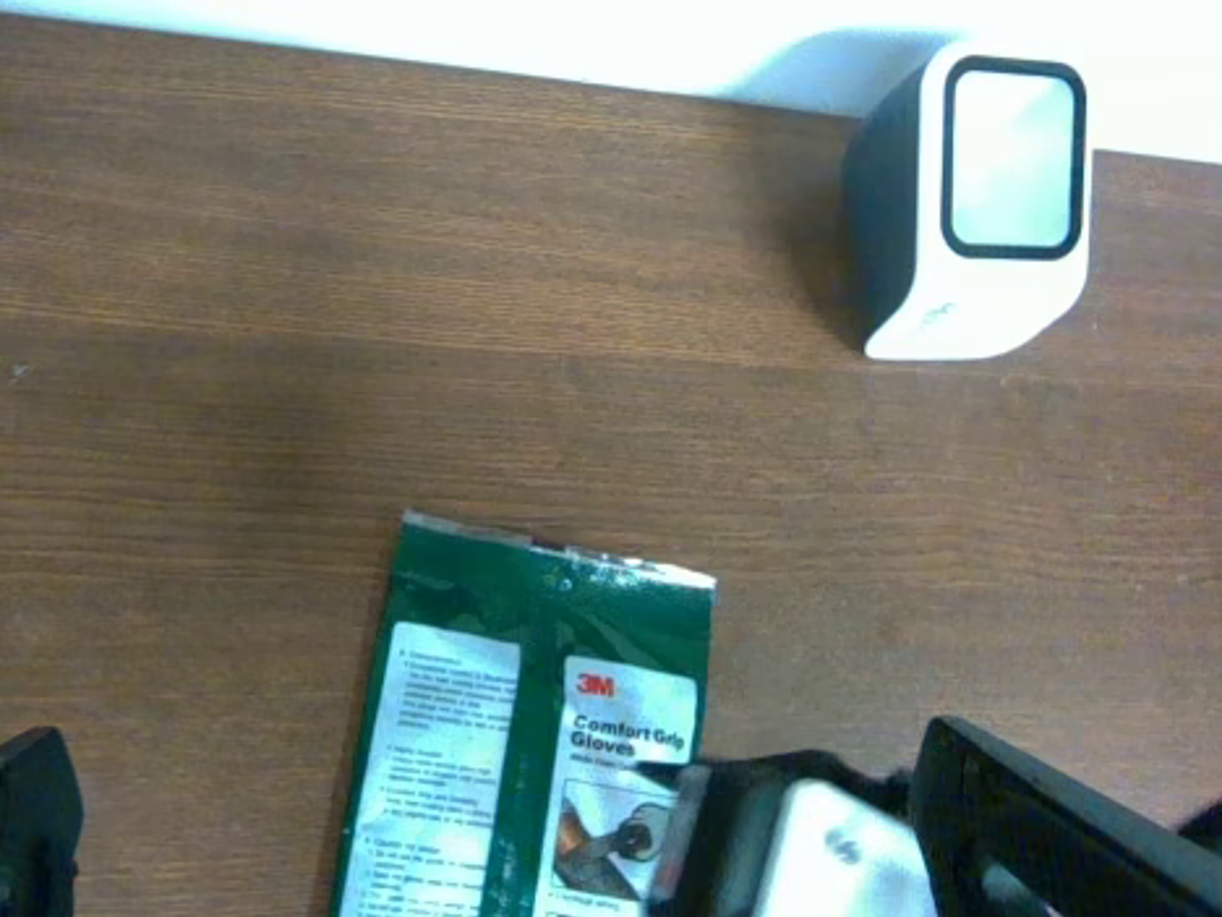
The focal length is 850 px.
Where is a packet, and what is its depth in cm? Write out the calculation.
Pixel: (536, 691)
Edges: (363, 723), (652, 781)
Size in the image = sqrt((652 - 363)^2 + (781 - 723)^2) = 295 px
Real size: about 11.9 cm
Distance = focal length * real size / size in the image = 850 * 11.9 / 295 = 34.3 cm
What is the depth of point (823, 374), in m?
0.414
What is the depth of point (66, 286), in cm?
35.1
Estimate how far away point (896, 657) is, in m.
0.383
